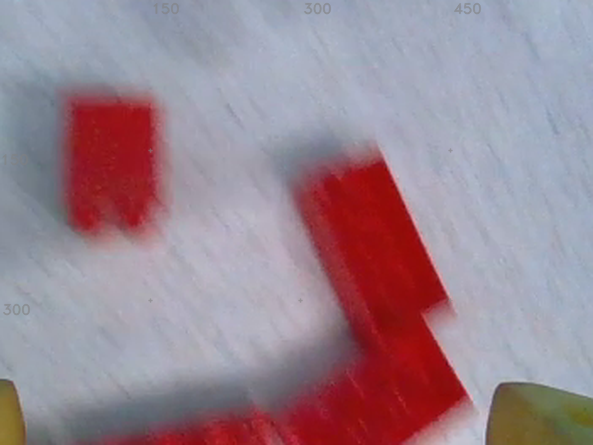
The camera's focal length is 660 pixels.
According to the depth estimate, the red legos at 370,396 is 22.8 centimeters from the camera.
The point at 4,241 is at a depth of 22.2 centimeters.
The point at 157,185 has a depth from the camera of 21.0 centimeters.
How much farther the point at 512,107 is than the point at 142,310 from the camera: 6.1 centimeters.
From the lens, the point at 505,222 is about 28.0 centimeters away.
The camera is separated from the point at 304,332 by 24.7 centimeters.
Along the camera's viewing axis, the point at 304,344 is 24.6 centimeters out.
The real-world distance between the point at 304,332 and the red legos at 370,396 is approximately 3.4 centimeters.
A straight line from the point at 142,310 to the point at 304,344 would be 6.0 centimeters long.
